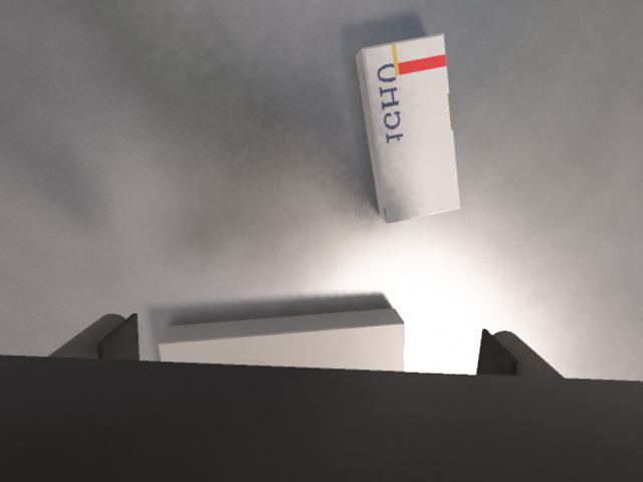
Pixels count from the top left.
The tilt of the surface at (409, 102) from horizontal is 0 degrees.
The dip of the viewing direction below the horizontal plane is 74 degrees.
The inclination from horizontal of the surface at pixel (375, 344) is 0 degrees.
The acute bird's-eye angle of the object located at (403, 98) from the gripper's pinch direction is 76 degrees.
